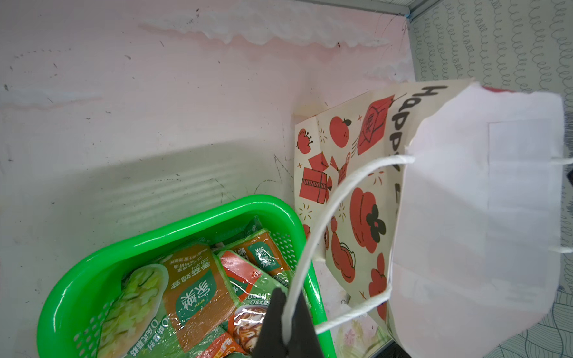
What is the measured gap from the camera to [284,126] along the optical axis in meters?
0.394

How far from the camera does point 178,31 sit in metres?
0.321

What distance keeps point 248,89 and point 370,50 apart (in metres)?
0.321

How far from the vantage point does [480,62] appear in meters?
0.510

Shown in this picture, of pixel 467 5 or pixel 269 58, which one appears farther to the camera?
pixel 467 5

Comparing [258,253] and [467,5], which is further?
[467,5]

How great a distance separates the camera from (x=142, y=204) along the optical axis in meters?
0.295

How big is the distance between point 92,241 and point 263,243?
0.700ft

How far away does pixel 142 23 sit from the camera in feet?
0.988

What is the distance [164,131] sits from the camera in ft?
1.014

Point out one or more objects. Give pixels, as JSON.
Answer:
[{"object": "cord handle", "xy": [318, 229]}]

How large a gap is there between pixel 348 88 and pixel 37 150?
19.62 inches

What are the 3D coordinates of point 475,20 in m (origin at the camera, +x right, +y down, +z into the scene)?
(0.442, -0.347, 0.502)

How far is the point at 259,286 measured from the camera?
29.1 centimetres

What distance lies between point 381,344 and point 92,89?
0.678 metres

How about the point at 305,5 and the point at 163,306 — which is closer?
the point at 163,306

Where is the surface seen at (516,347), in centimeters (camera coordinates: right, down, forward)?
(59.3, 40.8, 56.4)

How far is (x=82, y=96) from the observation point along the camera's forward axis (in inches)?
10.63
